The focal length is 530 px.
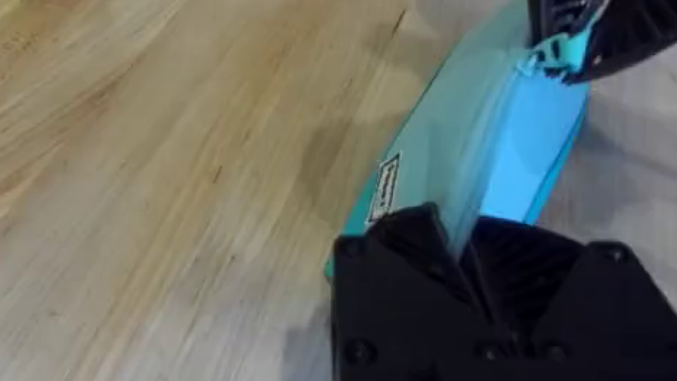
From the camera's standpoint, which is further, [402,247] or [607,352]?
[402,247]

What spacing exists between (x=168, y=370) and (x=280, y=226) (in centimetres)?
8.6

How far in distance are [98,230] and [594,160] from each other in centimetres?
28.5

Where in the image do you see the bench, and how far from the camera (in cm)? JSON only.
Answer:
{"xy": [127, 151], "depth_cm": 28.6}

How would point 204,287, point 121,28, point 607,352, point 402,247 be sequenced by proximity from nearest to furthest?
point 607,352
point 402,247
point 204,287
point 121,28

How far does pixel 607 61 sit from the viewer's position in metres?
0.197

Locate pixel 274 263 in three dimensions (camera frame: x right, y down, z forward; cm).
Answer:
(-3.2, 3.6, 26.4)

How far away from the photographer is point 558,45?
0.647 feet

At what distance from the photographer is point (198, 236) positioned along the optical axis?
26.7 cm

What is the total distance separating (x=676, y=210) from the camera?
0.314m

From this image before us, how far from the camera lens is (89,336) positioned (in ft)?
0.772

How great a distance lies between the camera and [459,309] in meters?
0.118

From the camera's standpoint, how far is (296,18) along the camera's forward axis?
0.358 meters

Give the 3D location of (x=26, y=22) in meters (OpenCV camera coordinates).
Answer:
(-0.196, -0.106, 0.325)

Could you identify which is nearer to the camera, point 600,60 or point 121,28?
point 600,60

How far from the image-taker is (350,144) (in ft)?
1.011

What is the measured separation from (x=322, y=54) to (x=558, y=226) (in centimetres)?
17.7

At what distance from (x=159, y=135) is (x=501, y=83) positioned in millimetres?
187

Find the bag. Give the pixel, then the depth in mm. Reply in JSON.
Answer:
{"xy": [475, 144], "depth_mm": 194}
